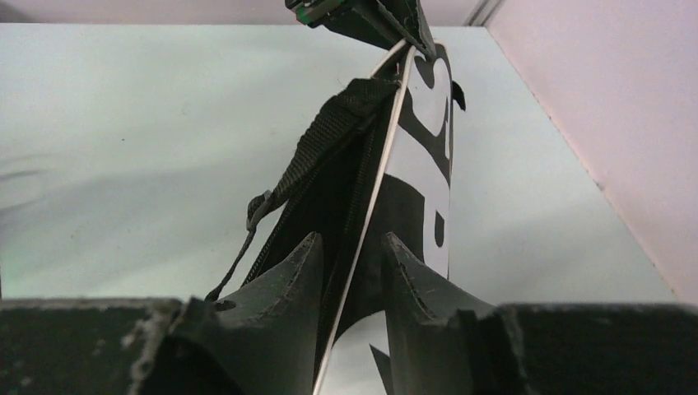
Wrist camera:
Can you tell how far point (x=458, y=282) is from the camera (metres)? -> 0.378 metres
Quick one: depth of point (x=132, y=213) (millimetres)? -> 304 millimetres
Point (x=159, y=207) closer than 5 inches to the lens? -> no
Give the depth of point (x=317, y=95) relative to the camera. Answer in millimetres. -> 437 millimetres
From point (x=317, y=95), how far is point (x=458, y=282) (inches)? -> 10.8 inches
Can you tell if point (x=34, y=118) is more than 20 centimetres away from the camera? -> yes
